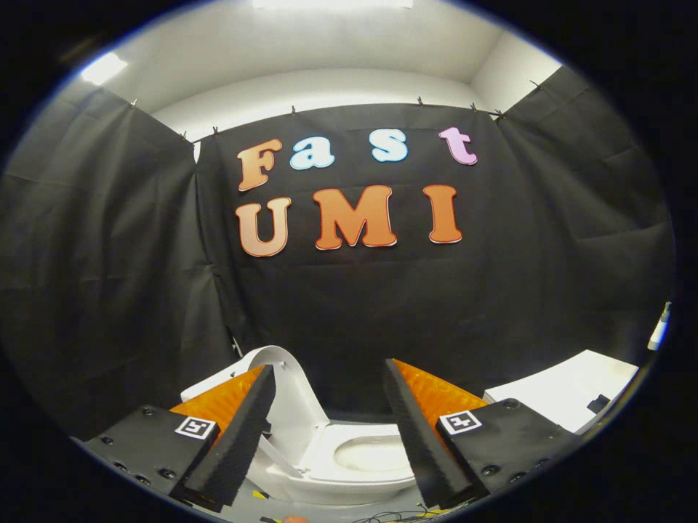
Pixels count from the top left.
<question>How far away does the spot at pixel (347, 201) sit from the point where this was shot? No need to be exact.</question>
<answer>Approx. 110 centimeters</answer>
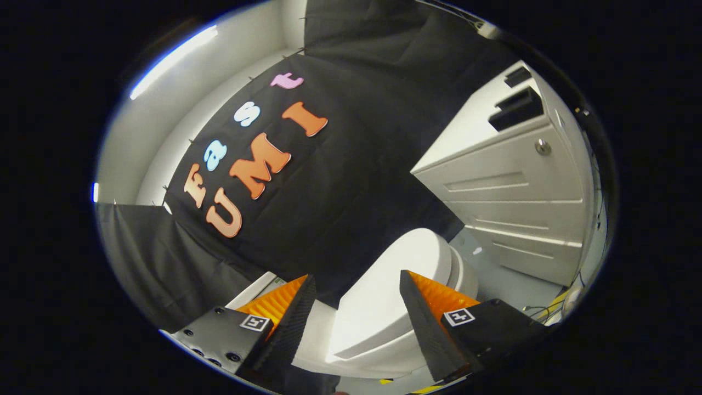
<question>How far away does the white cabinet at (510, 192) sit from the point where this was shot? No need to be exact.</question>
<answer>Approx. 22 centimeters</answer>
